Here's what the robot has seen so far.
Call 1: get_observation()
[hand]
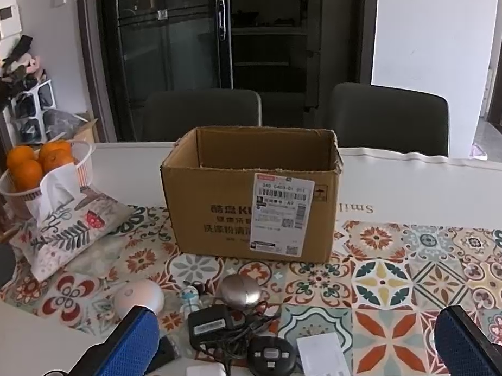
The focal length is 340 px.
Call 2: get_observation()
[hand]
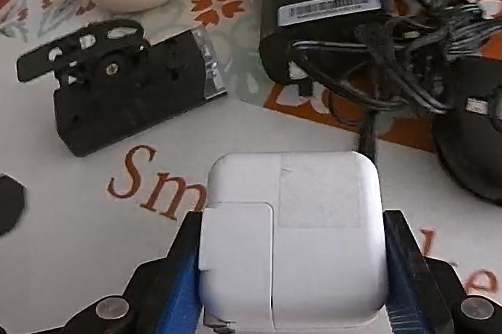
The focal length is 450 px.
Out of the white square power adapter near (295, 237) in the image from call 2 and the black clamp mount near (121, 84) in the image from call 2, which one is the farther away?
black clamp mount
